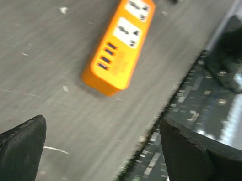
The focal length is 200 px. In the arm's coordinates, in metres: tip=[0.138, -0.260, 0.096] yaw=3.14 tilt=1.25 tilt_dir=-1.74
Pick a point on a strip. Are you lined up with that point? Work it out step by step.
Strip: at (119, 42)
Where the gripper would land, going straight down: (69, 135)
Gap right in the picture ≈ 0.045 m
Gap up in the picture ≈ 0.113 m
Picture right, in the arm's axes = (cos(yaw), sin(yaw)) = (cos(3.14), sin(3.14)) = (-1.000, 0.002)
Picture up, in the arm's axes = (-sin(yaw), cos(yaw)) = (-0.002, -1.000)
Move = gap right × picture right + gap up × picture up = 0.045 × (-1.000, 0.002) + 0.113 × (-0.002, -1.000) = (-0.045, -0.113) m
New position = tip + move = (0.138, -0.260) + (-0.045, -0.113) = (0.093, -0.373) m
Distance to move = √((-0.045)² + (-0.113)²) = 0.122 m
Lined up (within 0.02 m)? 0.122 ≥ 0.02, so no
